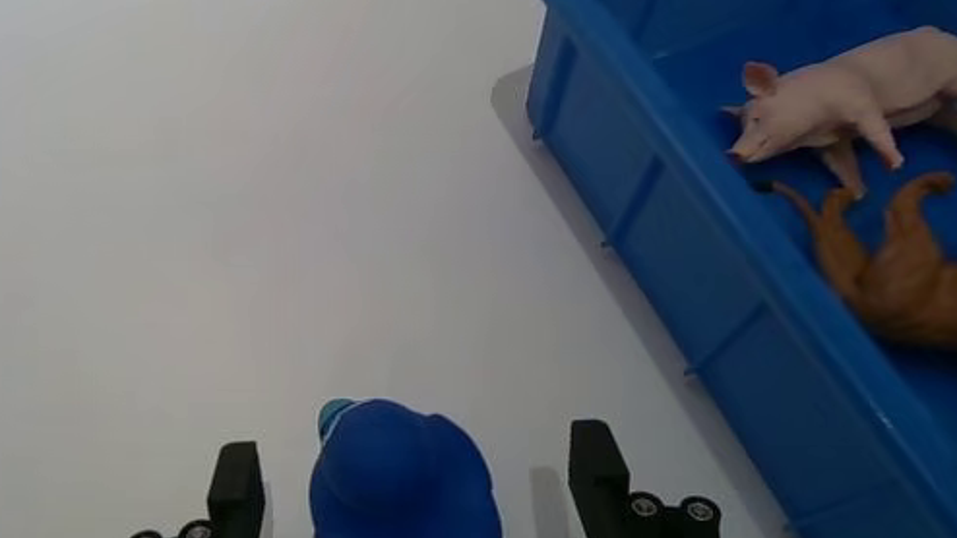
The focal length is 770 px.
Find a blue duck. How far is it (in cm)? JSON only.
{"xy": [403, 504], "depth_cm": 16.2}
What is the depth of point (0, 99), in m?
0.264
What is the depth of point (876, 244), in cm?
24.1
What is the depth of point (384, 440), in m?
0.161
